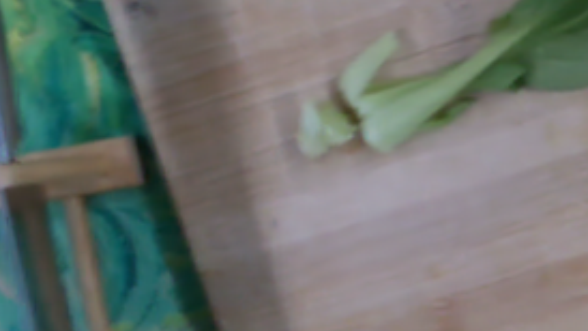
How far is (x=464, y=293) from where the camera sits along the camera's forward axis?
1.345 feet

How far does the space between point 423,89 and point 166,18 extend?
116 mm

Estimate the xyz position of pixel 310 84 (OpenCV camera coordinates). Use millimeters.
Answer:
(7, -34, 414)

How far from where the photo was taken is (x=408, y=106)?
1.303ft

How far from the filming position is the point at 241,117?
0.420 m

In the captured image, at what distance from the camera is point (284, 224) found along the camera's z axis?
0.421 metres

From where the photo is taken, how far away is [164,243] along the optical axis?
0.449m

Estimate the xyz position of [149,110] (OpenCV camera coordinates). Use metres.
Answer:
(-0.062, -0.024, 0.427)

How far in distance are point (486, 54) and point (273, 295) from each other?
0.450ft

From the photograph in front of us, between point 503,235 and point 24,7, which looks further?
point 24,7

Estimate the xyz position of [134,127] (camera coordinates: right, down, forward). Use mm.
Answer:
(-71, -17, 445)

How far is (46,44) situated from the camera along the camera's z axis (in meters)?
0.447

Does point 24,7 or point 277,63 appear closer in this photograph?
point 277,63

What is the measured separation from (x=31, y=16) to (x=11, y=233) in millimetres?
125

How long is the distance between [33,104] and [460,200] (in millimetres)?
196

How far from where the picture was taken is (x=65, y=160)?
0.393 metres

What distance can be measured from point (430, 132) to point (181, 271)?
0.428ft

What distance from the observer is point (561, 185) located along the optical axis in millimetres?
399

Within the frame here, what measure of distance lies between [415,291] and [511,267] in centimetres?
4.2

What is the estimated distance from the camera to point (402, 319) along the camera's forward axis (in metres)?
0.416
